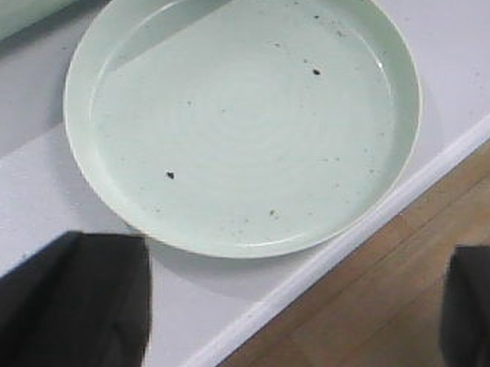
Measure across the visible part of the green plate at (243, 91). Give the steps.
Real span ≈ 18.4 cm
Edge pixels: (65, 105), (420, 105)
Apparent span = 420 - 65 = 355 px
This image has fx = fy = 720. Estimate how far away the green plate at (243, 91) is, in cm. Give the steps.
Depth = focal length * real span / apparent span = 720 * 18.4 / 355 = 37.3 cm
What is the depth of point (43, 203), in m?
0.36
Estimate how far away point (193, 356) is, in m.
0.33
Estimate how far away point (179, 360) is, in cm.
33.0
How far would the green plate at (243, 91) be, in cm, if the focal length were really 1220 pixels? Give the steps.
Depth = focal length * real span / apparent span = 1220 * 18.4 / 355 = 63.2 cm
